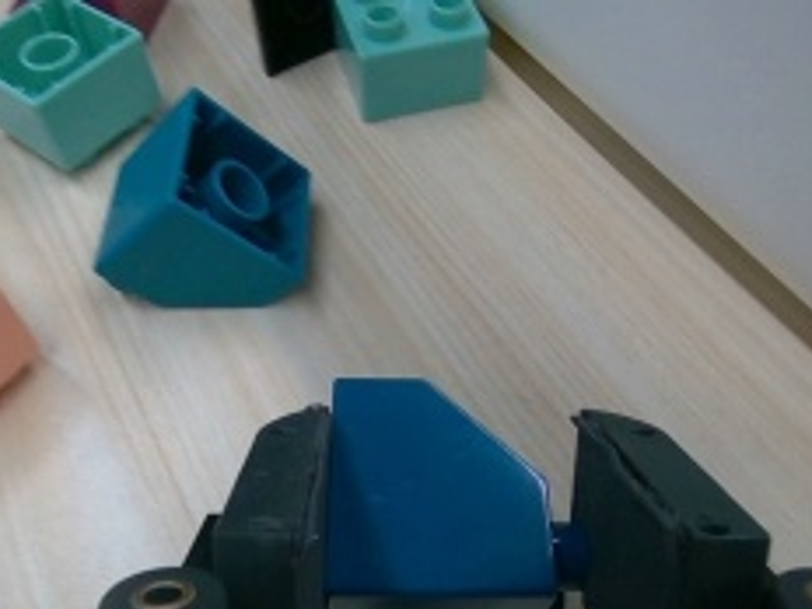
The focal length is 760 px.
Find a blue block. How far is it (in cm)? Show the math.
Location: (204, 243)
Edges: (125, 165), (291, 287)
Apparent size = √((291 − 125)² + (287 − 165)²) = 206 px
Real size ≈ 4.3 cm
Depth = focal length × real size / apparent size = 760 × 4.3 / 206 = 15.9 cm
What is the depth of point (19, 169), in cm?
18.6
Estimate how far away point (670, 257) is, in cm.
16.5
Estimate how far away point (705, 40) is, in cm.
13.5
